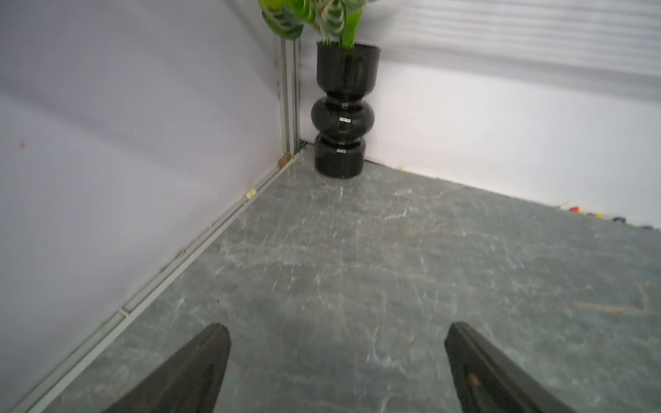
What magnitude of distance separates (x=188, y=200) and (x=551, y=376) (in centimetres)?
41.4

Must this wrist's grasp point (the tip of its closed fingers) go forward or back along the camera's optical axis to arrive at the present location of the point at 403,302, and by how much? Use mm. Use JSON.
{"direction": "forward", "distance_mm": 141}

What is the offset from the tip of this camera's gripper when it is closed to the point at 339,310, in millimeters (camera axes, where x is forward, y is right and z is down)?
(129, 6, 46)

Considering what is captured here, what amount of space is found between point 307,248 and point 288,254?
0.078 feet

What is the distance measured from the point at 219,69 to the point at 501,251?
427mm

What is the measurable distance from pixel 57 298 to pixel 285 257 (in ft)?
0.645

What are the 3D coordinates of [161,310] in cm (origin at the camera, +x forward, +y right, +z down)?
(21.2, -15.6, 9.1)

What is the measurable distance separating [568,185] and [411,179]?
265 mm

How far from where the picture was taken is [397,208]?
351mm

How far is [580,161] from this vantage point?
377 millimetres

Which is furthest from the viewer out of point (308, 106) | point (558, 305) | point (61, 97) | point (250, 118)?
point (308, 106)

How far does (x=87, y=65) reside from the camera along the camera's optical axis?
183 millimetres

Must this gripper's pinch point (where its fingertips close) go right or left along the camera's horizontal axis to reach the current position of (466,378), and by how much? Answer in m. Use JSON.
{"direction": "right", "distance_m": 0.045}

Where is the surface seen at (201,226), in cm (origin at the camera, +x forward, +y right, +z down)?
(33.9, -19.1, 3.1)

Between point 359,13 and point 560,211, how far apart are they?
41.7 cm

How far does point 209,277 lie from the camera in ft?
0.788

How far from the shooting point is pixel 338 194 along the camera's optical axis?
366 millimetres

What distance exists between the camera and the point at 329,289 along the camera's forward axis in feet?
0.788

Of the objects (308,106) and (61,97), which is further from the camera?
(308,106)

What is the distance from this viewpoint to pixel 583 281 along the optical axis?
0.273 metres

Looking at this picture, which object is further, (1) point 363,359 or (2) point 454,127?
(2) point 454,127

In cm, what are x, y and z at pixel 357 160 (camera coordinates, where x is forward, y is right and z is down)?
(39.2, 4.1, -6.9)

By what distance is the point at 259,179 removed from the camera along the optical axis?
450 mm

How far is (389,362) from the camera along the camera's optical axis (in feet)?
0.635

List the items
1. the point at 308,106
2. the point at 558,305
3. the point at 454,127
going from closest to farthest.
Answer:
the point at 558,305, the point at 454,127, the point at 308,106

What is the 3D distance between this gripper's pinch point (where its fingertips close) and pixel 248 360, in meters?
0.133

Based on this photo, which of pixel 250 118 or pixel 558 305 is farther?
pixel 250 118
